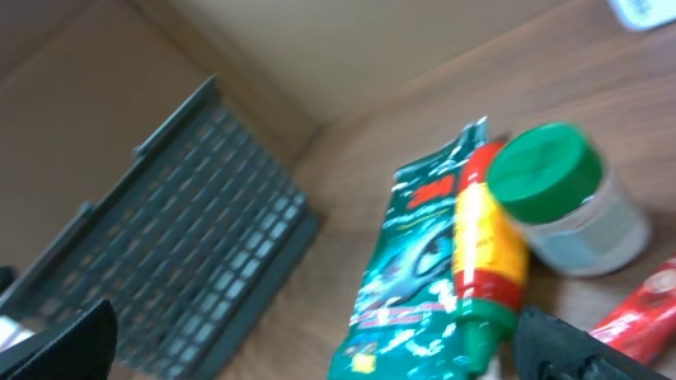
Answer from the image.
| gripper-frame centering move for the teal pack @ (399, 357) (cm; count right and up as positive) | [6, -19] |
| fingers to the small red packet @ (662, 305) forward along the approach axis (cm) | 9 |
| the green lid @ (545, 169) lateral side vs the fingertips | right |
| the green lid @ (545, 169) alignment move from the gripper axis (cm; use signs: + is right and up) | [13, -3] |
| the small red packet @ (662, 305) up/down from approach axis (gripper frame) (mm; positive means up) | -80 |
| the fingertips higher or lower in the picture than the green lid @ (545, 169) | lower |
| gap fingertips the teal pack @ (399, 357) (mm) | 251 |
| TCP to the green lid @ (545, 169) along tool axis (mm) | 150 |
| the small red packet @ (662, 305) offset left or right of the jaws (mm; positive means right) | 180 |
